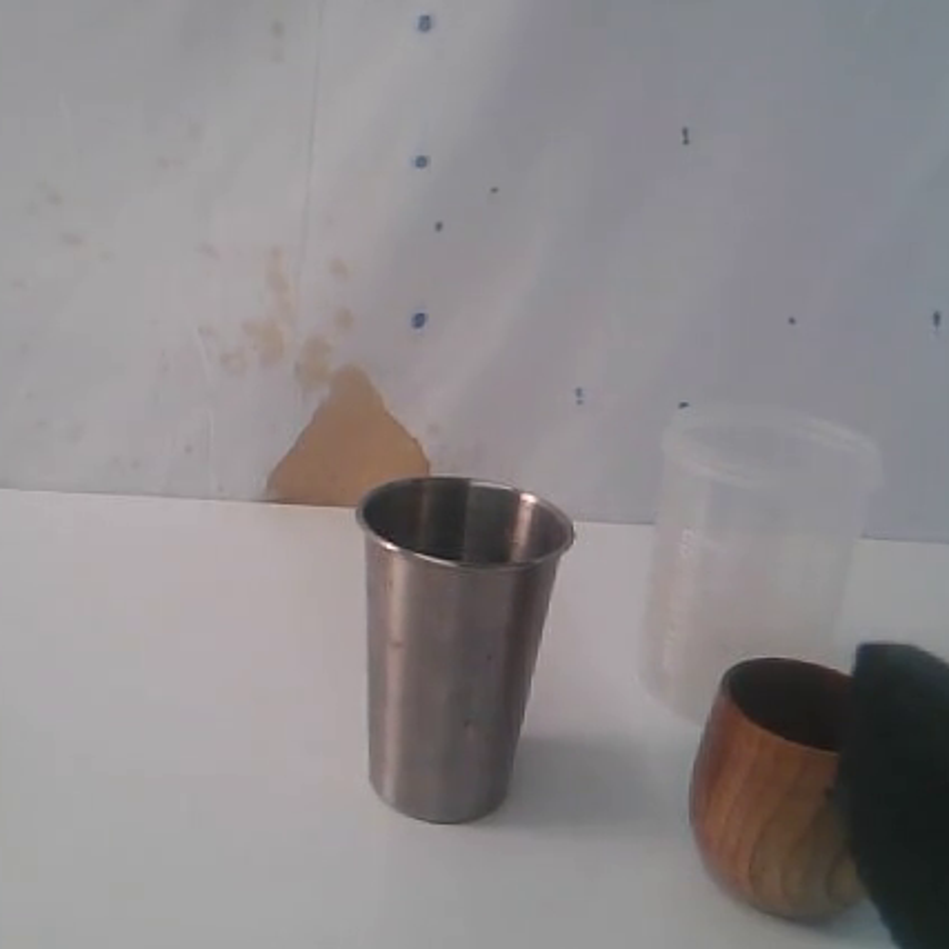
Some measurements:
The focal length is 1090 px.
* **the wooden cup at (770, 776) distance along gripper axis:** 8.6 in
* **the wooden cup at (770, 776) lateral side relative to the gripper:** Right
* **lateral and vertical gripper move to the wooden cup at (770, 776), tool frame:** 5.2 in to the right, 7.3 in down
